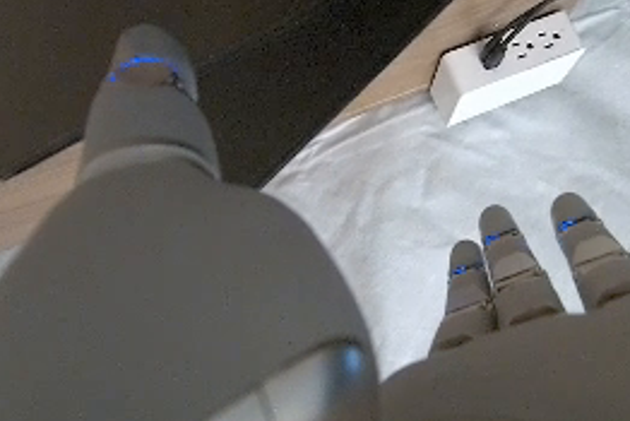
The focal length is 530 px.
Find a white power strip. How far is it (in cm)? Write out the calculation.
Location: (472, 87)
Edge pixels: (431, 95), (578, 40)
Span in the image = sqrt((578 - 431)^2 + (95 - 40)^2) = 157 px
True span ≈ 15.2 cm
Distance from the camera = focal length * true span / span in the image = 530 * 15.2 / 157 = 51.3 cm
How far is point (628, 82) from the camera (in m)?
0.588
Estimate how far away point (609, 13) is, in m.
0.602
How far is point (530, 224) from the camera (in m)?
0.542
